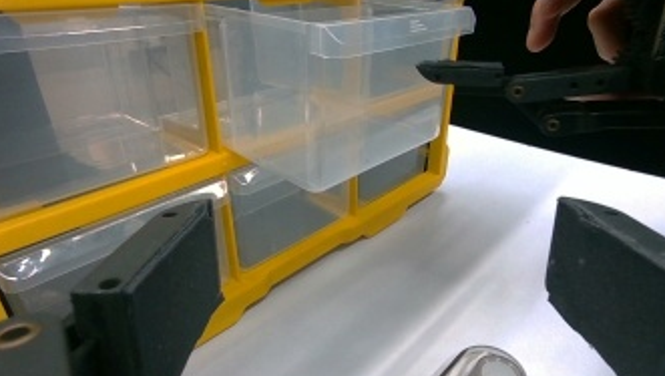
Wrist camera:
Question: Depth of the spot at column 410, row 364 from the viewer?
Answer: ~26.7 centimeters

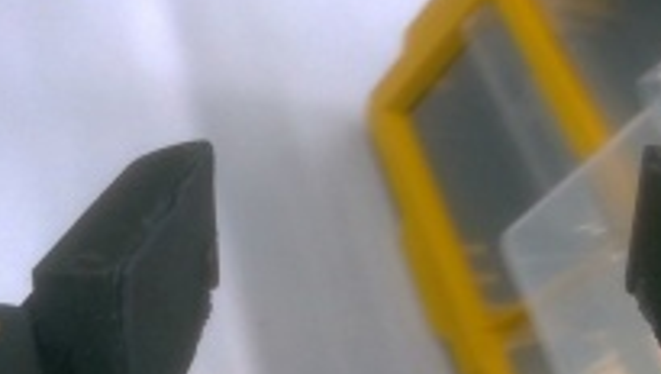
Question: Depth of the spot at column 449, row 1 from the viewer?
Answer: ~31.2 centimeters

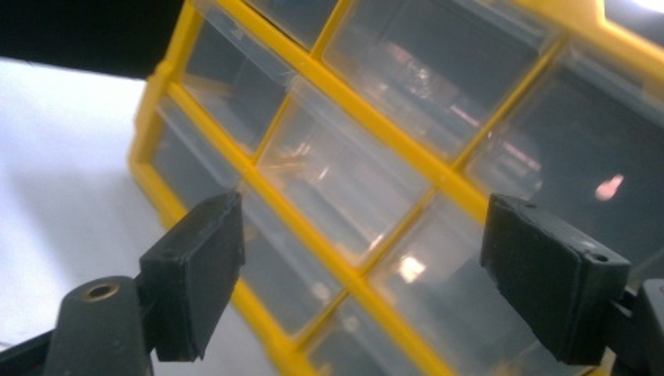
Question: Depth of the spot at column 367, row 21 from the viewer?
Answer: ~21.7 centimeters

